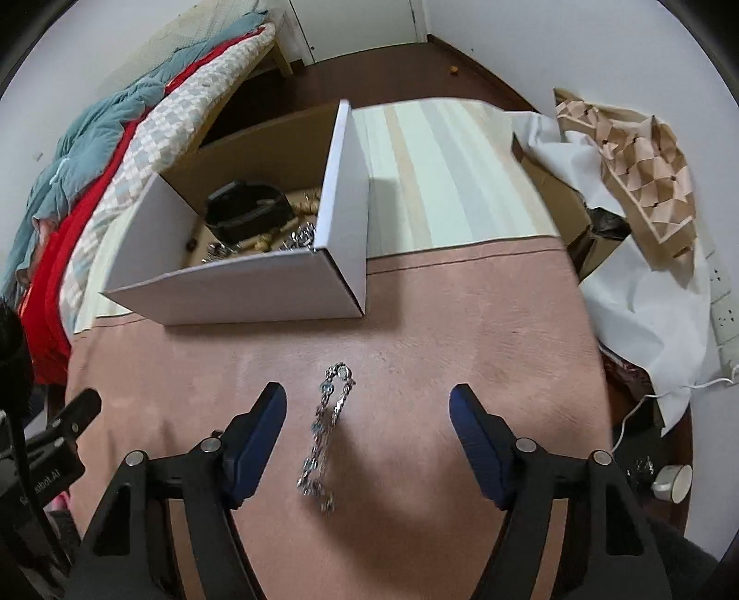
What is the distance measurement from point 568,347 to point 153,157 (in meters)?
0.696

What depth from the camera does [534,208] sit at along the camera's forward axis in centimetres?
16.8

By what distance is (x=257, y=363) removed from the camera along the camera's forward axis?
16.8 cm

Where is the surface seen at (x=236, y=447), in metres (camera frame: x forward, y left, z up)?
(0.071, 0.038, -0.039)

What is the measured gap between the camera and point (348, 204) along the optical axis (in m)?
0.133

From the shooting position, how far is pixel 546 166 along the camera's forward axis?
0.482 metres

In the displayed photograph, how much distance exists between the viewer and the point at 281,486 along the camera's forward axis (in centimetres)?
13.6

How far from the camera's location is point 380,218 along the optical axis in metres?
0.190

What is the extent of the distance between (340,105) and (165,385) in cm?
23.6

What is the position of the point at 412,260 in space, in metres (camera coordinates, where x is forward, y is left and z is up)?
(0.173, -0.028, 0.033)

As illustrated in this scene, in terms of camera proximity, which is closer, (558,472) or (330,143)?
(558,472)

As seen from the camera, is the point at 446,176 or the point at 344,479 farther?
the point at 446,176

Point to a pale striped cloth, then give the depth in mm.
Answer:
[443,184], 192 mm

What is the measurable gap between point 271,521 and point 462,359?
0.146m

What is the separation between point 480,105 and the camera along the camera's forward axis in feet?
0.780

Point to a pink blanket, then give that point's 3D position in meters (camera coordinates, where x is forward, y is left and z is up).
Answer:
(462, 323), at (0.152, -0.052, -0.005)

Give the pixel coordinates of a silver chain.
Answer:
(330, 415)

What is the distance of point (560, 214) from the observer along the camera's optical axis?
483 millimetres

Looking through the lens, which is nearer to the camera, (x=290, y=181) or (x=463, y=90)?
(x=290, y=181)

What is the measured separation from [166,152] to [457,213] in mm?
598

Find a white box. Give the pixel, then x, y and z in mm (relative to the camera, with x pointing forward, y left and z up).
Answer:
[259,295], at (138, 55, 9)
